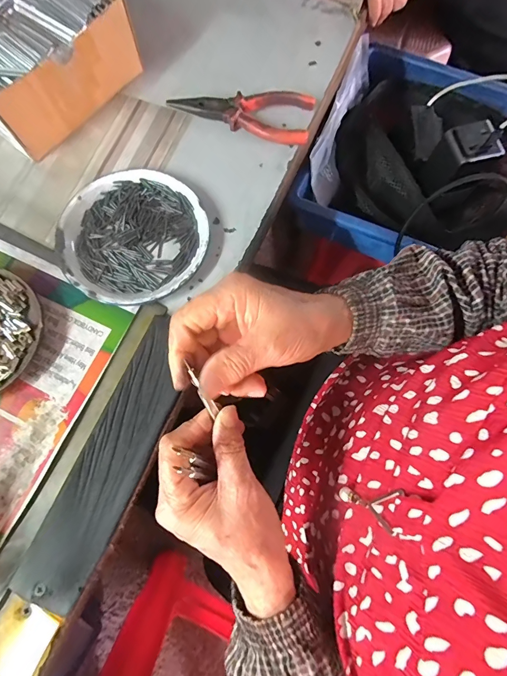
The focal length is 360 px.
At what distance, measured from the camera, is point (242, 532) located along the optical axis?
0.222m

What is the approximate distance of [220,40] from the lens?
40.6cm

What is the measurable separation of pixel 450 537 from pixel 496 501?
0.102ft

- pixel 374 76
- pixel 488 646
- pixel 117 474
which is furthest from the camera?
pixel 374 76

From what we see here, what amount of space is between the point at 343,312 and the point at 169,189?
0.210 metres

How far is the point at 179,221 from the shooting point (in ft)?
1.113

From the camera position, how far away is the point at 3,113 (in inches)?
11.95

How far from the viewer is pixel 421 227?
48.3 cm

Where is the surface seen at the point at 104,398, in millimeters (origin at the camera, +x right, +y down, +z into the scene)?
(-125, 51, 300)

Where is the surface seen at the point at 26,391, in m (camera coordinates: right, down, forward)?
(-0.192, 0.045, 0.300)

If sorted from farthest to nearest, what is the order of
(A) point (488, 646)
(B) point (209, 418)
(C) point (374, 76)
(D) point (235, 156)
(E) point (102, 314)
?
1. (C) point (374, 76)
2. (D) point (235, 156)
3. (E) point (102, 314)
4. (B) point (209, 418)
5. (A) point (488, 646)

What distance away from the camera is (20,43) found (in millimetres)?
324

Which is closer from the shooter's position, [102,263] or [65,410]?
[65,410]

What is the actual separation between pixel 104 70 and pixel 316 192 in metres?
0.290

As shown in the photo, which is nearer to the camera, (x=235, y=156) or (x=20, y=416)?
(x=20, y=416)

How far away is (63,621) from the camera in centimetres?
25.9

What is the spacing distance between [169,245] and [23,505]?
0.245m

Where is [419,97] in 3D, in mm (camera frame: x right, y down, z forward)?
(253, -367, 551)

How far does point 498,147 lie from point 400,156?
10.7 cm

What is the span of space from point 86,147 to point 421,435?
0.400m

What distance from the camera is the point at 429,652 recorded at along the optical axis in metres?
0.185

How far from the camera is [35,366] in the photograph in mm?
306

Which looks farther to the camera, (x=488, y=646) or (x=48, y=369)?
(x=48, y=369)
